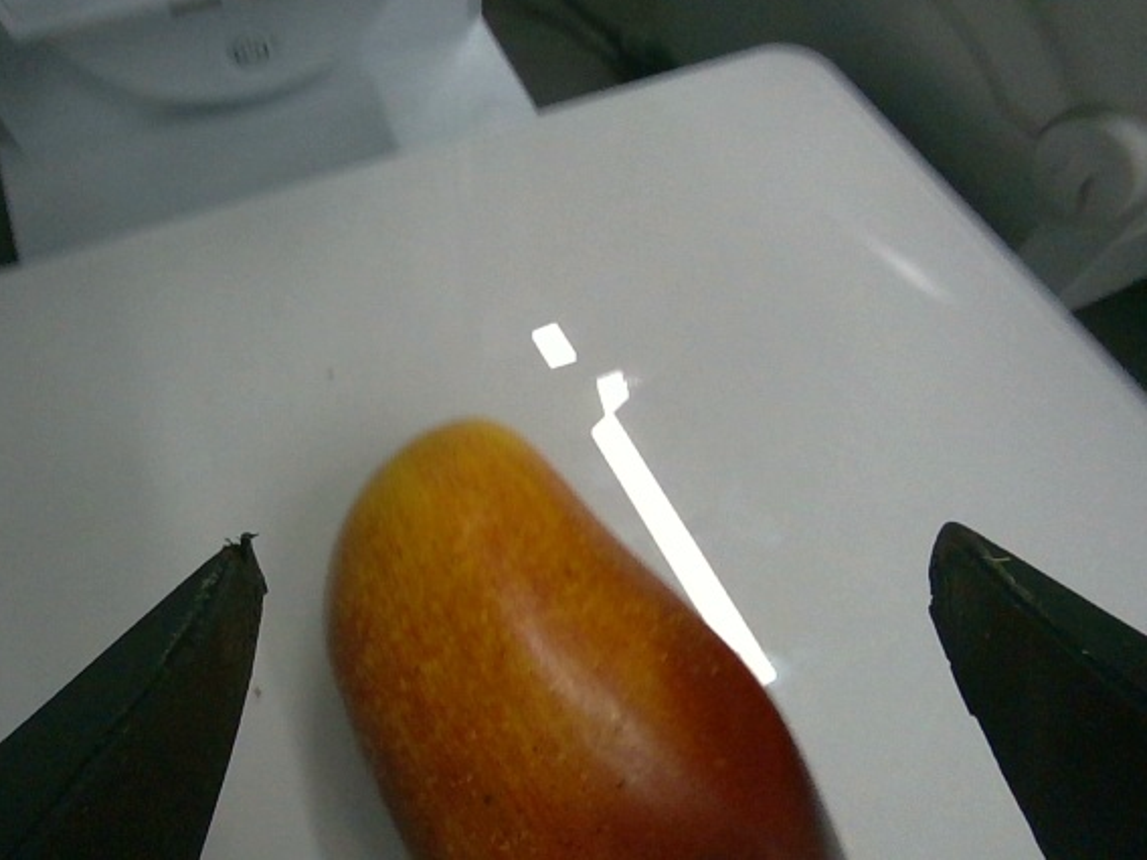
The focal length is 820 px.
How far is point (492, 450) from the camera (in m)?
0.146
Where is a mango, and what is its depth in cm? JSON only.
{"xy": [547, 709], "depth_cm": 11.8}
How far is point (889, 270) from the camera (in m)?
0.222
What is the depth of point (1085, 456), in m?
0.199
